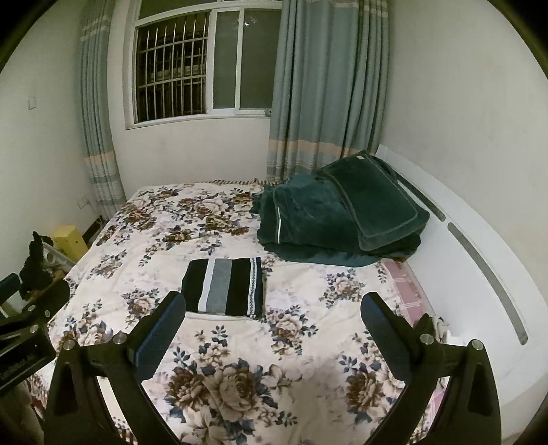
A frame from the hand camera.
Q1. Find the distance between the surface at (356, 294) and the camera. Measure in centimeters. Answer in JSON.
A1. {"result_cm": 62.5}

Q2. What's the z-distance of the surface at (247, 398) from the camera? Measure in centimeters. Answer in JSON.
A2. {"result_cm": 35.7}

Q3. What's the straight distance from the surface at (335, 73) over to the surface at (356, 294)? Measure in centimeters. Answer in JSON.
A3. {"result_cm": 117.1}

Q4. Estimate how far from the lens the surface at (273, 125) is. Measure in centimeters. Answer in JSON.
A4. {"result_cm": 113.2}

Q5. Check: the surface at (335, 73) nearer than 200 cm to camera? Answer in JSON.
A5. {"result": true}

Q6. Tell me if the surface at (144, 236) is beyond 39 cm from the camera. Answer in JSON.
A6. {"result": true}

